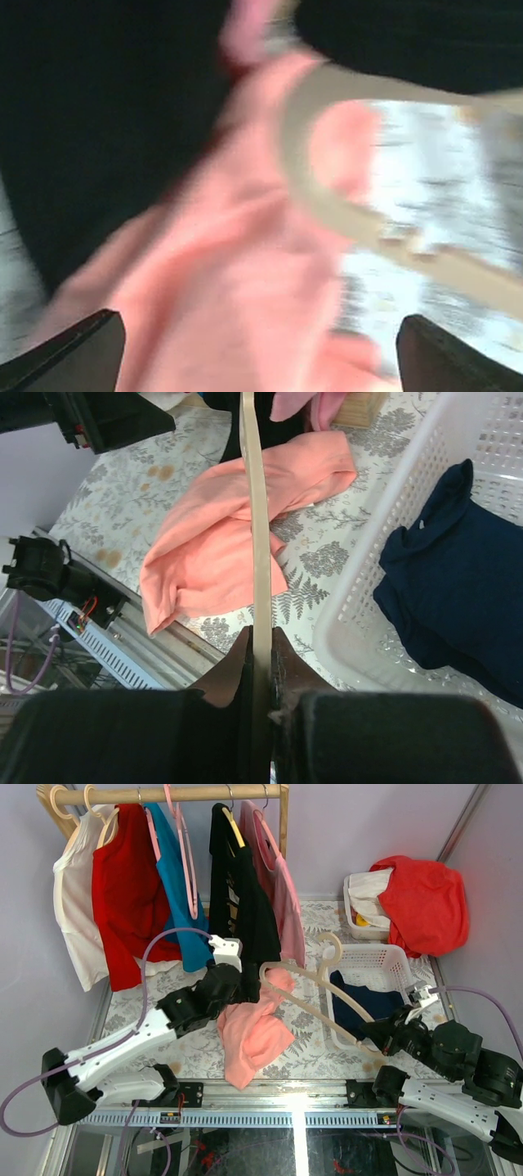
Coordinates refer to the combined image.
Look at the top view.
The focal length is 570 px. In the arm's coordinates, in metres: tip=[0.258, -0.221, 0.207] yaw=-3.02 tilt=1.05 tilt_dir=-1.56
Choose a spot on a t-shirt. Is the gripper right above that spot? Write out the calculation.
T-shirt: at (221, 365)
Going straight down, the gripper lands at: (209, 338)
Offset right in the image ~ 0.006 m
Offset up in the image ~ -0.012 m
Image right, in the arm's axes = (cos(yaw), sin(yaw)) = (cos(-3.02), sin(-3.02)) = (-0.993, -0.121)
Image up, in the arm's axes = (-sin(yaw), cos(yaw)) = (0.121, -0.993)
Move = offset right * image right + offset up * image up = 0.006 * (-0.993, -0.121) + (-0.012) * (0.121, -0.993) = (-0.007, 0.011) m
Target = tip + move = (0.258, -0.221) + (-0.007, 0.011) = (0.251, -0.210) m
Distance to move = sqrt((-0.007)**2 + 0.011**2) = 0.013 m
Lined up (within 0.02 m)? 0.013 < 0.02, so yes
